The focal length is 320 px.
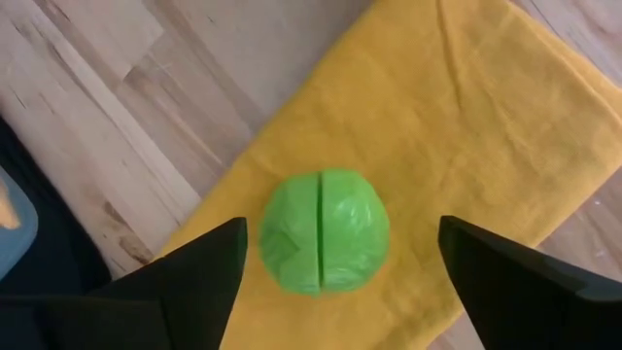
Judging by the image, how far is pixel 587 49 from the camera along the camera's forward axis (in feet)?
0.413

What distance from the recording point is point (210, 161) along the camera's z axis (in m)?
0.158

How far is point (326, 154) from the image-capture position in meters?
0.138

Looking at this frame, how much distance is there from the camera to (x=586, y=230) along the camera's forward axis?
13.2cm

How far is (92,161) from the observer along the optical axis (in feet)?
0.555

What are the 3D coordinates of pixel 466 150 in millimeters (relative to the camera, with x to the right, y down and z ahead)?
(61, -11, 129)

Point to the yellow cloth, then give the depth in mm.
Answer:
(466, 126), 127 mm

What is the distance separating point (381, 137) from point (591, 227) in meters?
0.096

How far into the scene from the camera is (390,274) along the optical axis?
0.139m

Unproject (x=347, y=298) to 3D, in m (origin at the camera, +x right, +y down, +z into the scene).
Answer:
(0.013, 0.056, 0.142)

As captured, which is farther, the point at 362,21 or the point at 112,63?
the point at 112,63

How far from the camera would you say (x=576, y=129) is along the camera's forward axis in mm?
119

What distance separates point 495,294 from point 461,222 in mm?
26

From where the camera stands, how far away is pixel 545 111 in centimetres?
12.1

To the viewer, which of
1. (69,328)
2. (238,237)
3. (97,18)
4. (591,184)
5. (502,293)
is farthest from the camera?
(97,18)

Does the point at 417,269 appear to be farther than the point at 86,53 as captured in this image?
No

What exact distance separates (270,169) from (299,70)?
0.157ft
